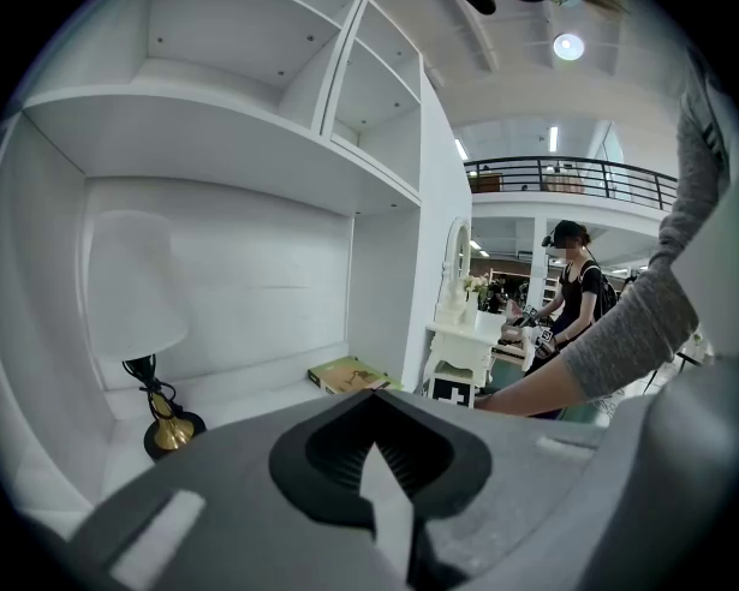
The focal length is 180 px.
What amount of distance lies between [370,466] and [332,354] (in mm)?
365

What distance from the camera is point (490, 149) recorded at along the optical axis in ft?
10.615

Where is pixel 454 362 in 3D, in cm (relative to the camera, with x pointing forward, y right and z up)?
(106.7, 55.2, -43.1)

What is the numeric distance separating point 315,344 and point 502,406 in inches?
19.60

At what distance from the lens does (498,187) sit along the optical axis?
114.03 inches

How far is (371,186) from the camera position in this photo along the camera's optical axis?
0.332m

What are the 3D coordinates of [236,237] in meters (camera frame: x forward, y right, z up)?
(0.341, -0.295, 0.130)

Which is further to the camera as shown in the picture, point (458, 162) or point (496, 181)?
point (496, 181)

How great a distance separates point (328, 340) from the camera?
1.899 feet

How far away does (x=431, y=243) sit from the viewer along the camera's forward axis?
1033 millimetres

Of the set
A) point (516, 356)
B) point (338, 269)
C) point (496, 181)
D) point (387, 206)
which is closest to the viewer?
point (387, 206)

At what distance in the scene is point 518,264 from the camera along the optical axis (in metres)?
4.575

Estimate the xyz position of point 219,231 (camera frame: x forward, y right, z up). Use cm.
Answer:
(31.2, -32.0, 13.9)

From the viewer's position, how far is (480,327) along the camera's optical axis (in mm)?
1176

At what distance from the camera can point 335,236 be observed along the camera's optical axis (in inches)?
21.27

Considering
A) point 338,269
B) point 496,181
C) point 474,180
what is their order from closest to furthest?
1. point 338,269
2. point 496,181
3. point 474,180

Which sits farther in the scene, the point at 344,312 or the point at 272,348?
the point at 344,312

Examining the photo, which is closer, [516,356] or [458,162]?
[516,356]

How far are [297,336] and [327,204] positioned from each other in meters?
0.377

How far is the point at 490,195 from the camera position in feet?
9.161

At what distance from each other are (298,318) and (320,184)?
0.348 metres

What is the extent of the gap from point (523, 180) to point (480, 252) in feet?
8.921

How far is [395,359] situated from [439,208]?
0.995m
